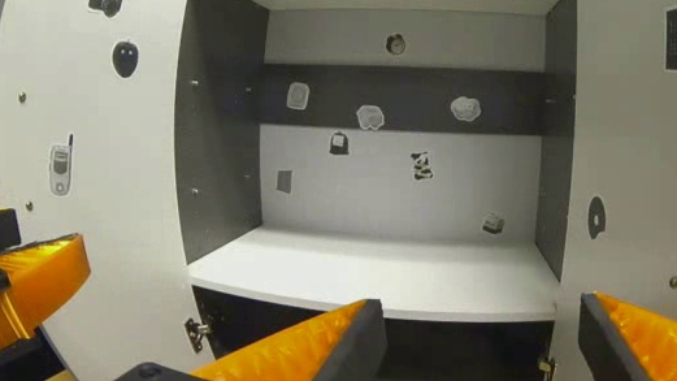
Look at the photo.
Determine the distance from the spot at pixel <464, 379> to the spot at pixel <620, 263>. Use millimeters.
410 mm
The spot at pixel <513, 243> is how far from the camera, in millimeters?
664 mm
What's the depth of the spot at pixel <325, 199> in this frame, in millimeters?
763 mm
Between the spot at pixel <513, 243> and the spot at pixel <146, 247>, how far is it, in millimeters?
564 mm
